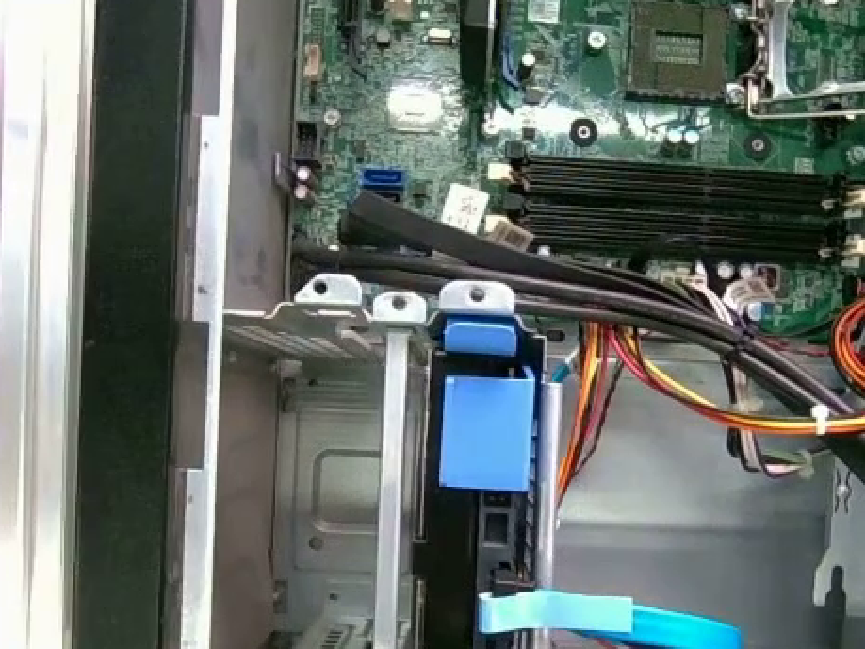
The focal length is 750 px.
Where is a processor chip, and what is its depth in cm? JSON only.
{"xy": [677, 38], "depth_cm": 31.1}
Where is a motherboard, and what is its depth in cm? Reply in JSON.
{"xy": [549, 114], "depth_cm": 31.1}
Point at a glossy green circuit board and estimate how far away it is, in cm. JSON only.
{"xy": [389, 106], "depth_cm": 30.8}
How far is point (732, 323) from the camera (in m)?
0.268
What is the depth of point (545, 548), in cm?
18.4
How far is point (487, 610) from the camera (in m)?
0.164
